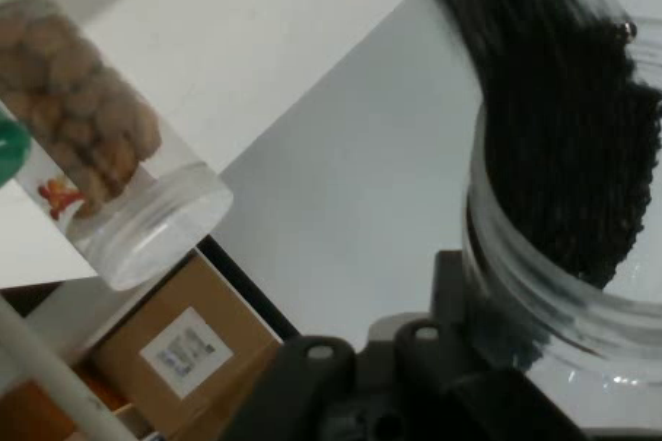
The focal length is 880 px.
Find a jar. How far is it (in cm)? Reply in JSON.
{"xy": [120, 184], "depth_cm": 36.6}
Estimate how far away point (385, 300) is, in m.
1.127
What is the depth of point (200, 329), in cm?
132.7
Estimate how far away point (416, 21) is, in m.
1.065
